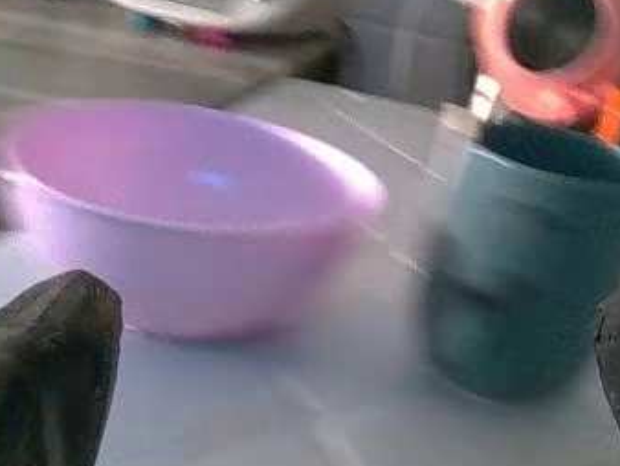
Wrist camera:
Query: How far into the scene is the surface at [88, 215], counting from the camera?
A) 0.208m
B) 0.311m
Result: A) 0.208m
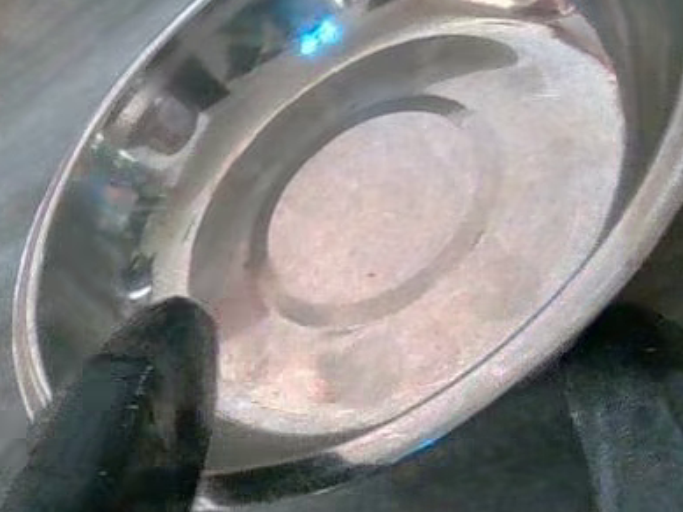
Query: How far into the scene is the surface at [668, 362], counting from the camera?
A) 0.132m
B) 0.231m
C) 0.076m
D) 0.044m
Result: C) 0.076m
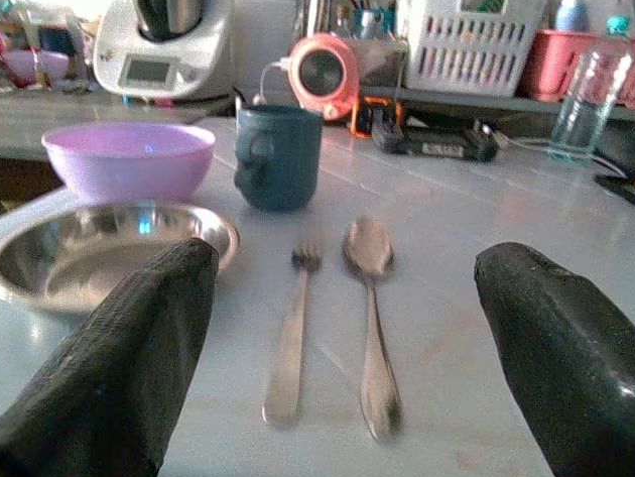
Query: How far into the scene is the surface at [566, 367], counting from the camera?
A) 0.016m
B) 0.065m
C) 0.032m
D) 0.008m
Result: B) 0.065m
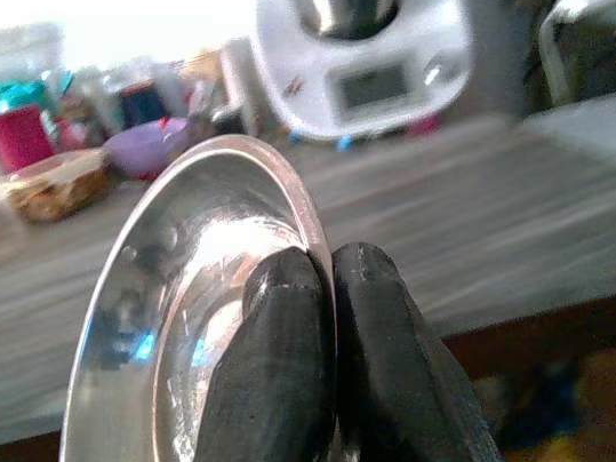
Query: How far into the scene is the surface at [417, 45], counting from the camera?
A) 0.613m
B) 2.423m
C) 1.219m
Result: A) 0.613m
